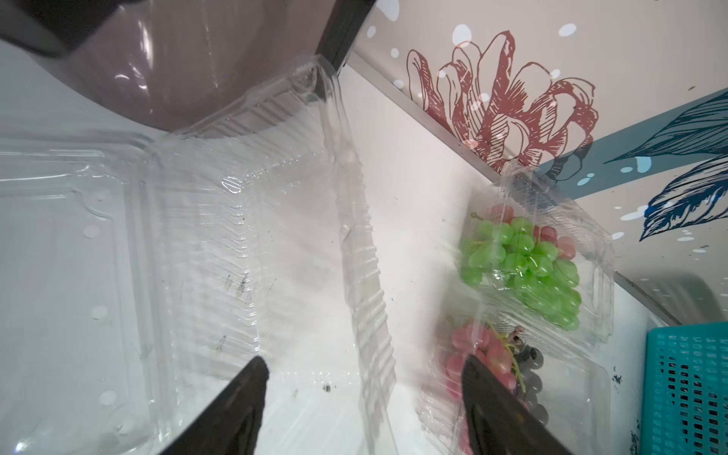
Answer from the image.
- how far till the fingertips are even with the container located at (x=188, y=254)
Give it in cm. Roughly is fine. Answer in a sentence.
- The forward offset of the container located at (x=188, y=254) from the gripper's fingertips along the gripper's pointing direction is 8 centimeters.
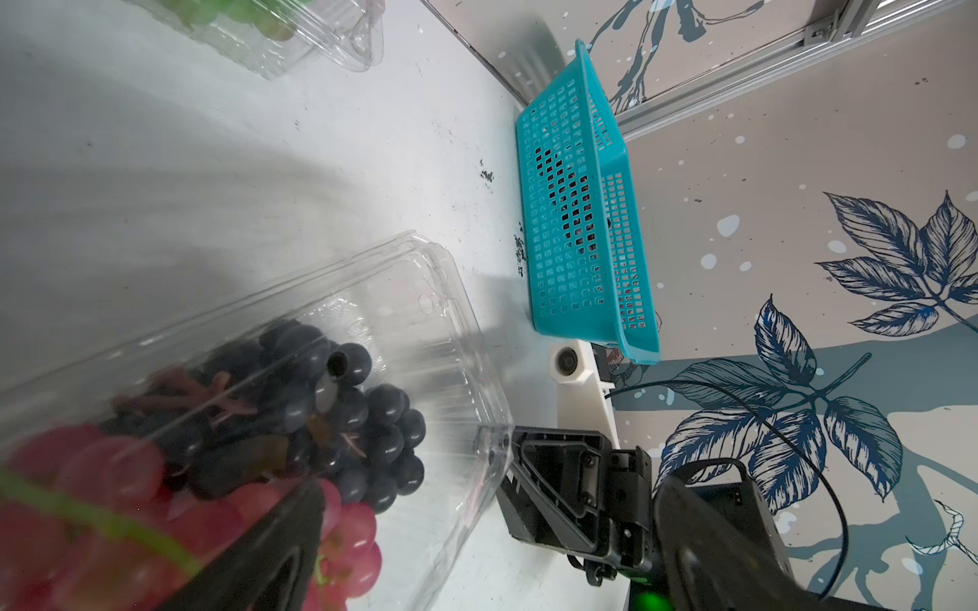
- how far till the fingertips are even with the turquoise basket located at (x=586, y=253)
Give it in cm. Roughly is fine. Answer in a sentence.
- The forward offset of the turquoise basket from the gripper's fingertips along the gripper's pointing direction is 28 centimeters.
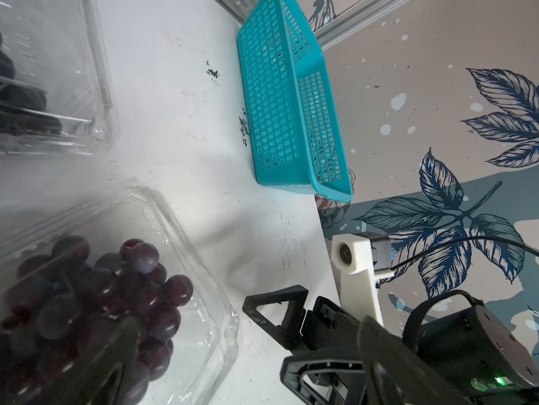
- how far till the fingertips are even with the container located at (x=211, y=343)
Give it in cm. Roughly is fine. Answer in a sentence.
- The forward offset of the container located at (x=211, y=343) from the gripper's fingertips along the gripper's pointing direction is 9 centimeters.
